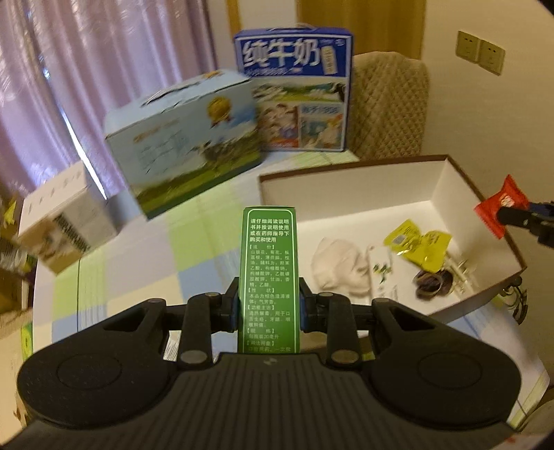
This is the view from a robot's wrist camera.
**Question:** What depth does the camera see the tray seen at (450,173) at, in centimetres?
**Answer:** 37.3 cm

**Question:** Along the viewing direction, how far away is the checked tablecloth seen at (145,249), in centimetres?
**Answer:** 43.7 cm

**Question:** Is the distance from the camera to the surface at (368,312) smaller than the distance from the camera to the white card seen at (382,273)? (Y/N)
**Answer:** Y

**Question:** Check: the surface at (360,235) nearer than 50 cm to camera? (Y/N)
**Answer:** Y

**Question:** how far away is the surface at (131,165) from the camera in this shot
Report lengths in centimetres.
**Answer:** 38.7 cm

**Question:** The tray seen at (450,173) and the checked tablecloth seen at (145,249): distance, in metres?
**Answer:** 0.572 m

